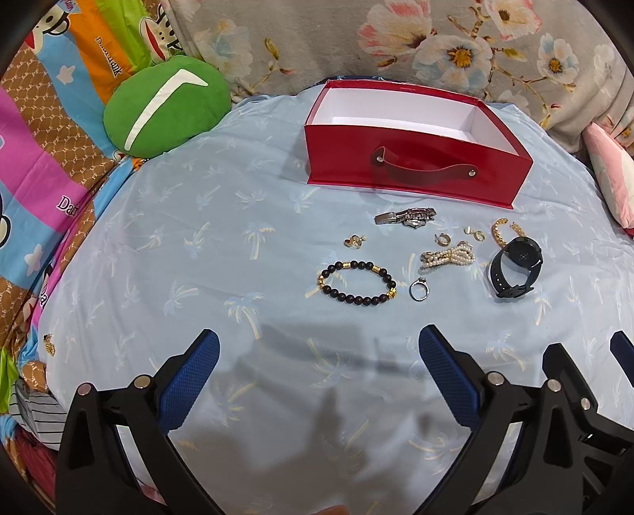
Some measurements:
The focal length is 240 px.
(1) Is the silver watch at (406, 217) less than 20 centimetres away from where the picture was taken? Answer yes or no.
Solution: No.
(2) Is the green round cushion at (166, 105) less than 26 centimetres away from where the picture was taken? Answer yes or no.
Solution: No.
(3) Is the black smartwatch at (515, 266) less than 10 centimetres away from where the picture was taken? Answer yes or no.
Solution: No.
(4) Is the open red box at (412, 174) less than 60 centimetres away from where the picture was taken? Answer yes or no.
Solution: Yes.
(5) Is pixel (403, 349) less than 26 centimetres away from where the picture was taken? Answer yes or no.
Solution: Yes.
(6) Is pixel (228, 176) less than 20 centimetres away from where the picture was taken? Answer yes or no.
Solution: No.
